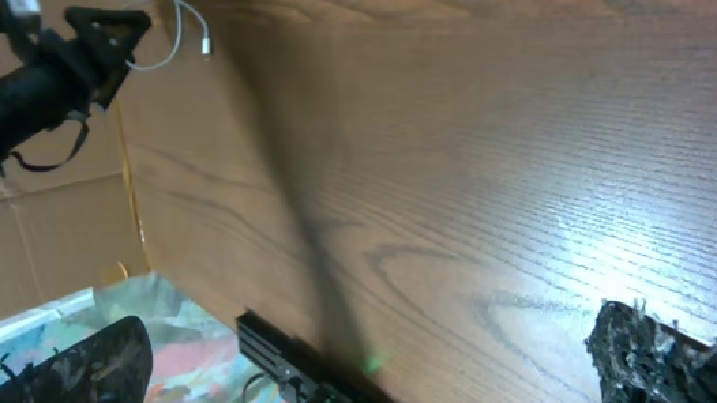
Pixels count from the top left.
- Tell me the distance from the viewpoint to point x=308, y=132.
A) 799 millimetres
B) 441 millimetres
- B
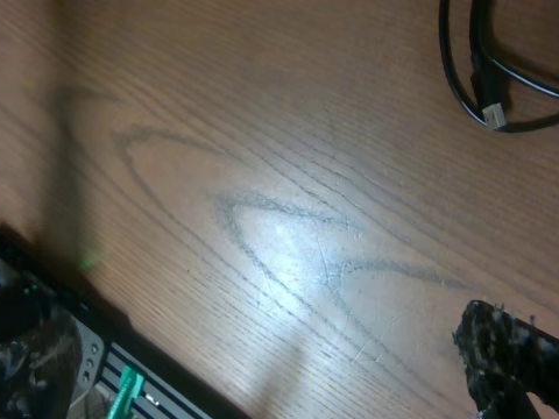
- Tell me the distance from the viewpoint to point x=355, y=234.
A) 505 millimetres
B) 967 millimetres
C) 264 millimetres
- C
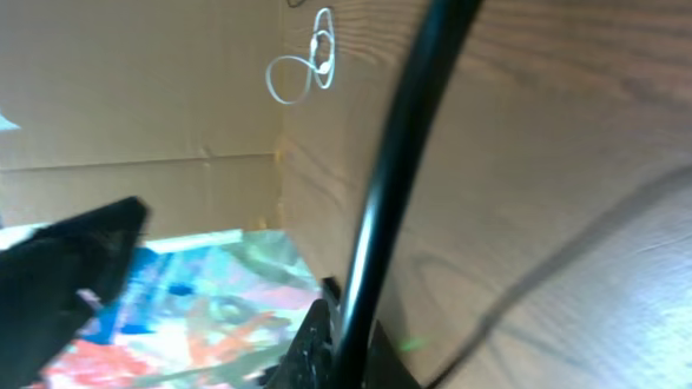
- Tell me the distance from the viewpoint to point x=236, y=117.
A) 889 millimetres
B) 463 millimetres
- A
